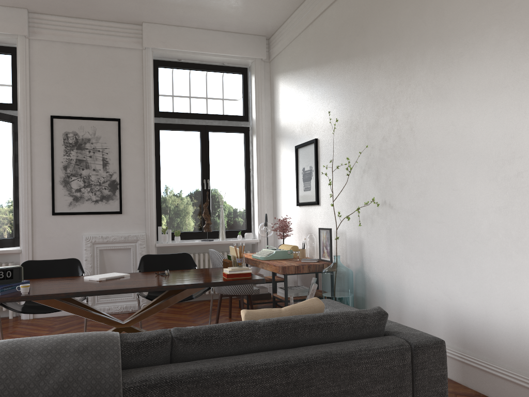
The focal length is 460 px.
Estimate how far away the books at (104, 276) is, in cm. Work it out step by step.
Edge pixels: (84, 279), (128, 274)
Real size ≈ 40.1 cm
Size in pixels = √((128 - 84)² + (279 - 274)²) = 44 px
Depth = focal length · real size / size in pixels = 460 · 40.1 / 44 = 419.2 cm
